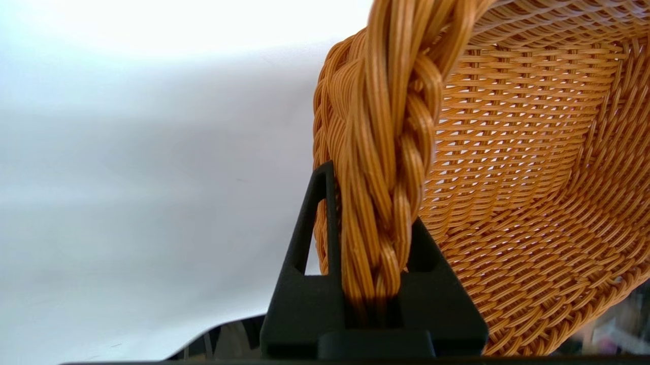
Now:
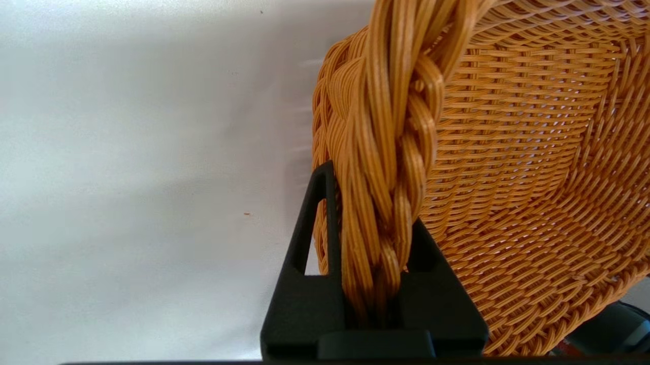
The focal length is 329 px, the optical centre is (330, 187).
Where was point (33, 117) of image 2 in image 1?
[120, 91]
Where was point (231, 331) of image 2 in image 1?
[203, 271]
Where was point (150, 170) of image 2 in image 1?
[173, 134]
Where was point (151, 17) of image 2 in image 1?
[191, 50]
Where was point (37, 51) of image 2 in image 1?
[132, 58]
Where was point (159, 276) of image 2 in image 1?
[163, 209]
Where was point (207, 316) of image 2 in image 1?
[188, 252]
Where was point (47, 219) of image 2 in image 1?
[109, 152]
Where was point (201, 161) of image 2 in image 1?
[204, 135]
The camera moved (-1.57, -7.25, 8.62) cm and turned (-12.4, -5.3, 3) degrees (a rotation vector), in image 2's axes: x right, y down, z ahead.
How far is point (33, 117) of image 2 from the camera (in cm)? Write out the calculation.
Same point in image 1: (120, 91)
Lens distortion: small
With the camera's turn undone = (120, 91) rotated by (12.4, 5.3, -3) degrees = (138, 26)
Shift in x = 138 - 33 = 105 px
Pixels from centre = 138 - 330 = -192 px
Depth = (focal length × move right - pixels from centre × move ahead) / shift = (329 × (-1.57) - (-192) × 8.62) / 105 = (-516.53 - (-1655.04)) / 105 = 1138.51 / 105 = 10.8 cm
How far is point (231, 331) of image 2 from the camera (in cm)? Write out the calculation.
Same point in image 1: (203, 271)
Lens distortion: small
With the camera's turn undone = (203, 271) rotated by (12.4, 5.3, -3) degrees = (243, 202)
Shift in y = 202 - 331 = -129 px
Pixels from centre = 202 - 187 = 15 px
Depth = (focal length × move down - pixels from centre × move ahead) / shift = (329 × (-7.25) - 15 × 8.62) / (-129) = (-2385.25 - 129.3) / (-129) = -2514.55 / (-129) = 19.5 cm
